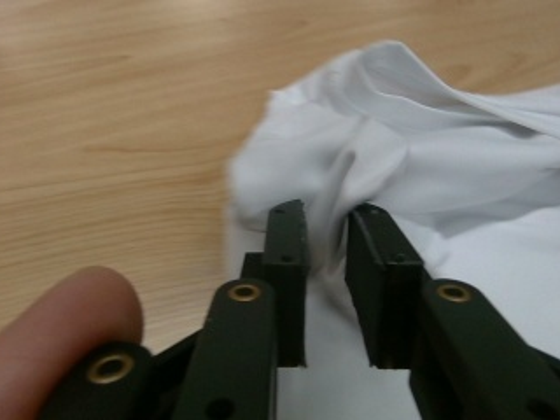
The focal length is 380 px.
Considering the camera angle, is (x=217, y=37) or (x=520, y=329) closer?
(x=520, y=329)

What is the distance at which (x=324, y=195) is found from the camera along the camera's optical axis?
0.357 feet

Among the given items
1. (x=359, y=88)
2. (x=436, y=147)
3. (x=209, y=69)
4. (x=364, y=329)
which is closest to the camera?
(x=364, y=329)

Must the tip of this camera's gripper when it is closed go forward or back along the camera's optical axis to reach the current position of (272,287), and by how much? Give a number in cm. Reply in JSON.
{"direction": "back", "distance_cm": 4.2}

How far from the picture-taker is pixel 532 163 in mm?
121

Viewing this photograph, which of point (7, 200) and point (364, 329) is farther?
point (7, 200)

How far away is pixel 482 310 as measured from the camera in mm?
63

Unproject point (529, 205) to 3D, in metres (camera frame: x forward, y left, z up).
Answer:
(0.134, -0.091, 0.002)

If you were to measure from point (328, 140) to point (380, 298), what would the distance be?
2.29 inches

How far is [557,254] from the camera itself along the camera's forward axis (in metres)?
0.14

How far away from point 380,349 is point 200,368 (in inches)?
1.56

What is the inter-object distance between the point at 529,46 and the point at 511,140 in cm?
12.2

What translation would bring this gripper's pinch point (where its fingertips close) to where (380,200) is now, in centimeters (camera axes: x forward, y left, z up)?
(0.1, -1.7, 1.0)

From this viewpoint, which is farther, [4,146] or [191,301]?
[4,146]

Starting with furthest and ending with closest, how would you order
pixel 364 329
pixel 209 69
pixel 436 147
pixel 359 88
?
pixel 209 69
pixel 359 88
pixel 436 147
pixel 364 329

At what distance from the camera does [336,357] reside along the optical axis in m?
0.12

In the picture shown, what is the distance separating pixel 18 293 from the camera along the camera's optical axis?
0.420 feet

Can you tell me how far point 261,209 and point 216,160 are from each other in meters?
0.06

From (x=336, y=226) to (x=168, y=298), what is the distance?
2.45 inches

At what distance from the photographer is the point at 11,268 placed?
13.2 cm

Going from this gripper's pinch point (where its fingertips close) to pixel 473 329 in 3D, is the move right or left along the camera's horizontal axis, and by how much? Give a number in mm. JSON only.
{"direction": "right", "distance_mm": 17}

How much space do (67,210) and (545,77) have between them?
9.23 inches

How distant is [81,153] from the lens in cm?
16.1

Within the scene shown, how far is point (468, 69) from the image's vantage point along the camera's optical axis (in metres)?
0.20

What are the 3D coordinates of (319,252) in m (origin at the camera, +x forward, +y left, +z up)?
(0.110, -0.012, -0.012)

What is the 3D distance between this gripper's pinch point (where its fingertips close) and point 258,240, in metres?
0.02

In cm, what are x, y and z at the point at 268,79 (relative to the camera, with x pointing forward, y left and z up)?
(18.7, 0.5, 6.4)
